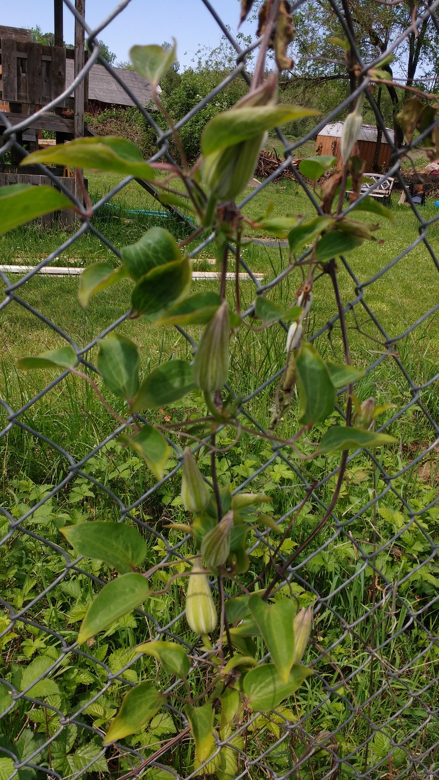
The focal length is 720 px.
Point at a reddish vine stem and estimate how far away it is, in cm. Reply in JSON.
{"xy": [312, 534], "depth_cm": 45.3}
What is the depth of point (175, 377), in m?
0.389
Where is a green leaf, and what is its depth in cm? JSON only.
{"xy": [95, 156], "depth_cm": 35.1}
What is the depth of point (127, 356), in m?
0.393
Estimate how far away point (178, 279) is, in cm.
37.4
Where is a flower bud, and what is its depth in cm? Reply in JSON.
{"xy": [213, 352], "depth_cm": 37.5}
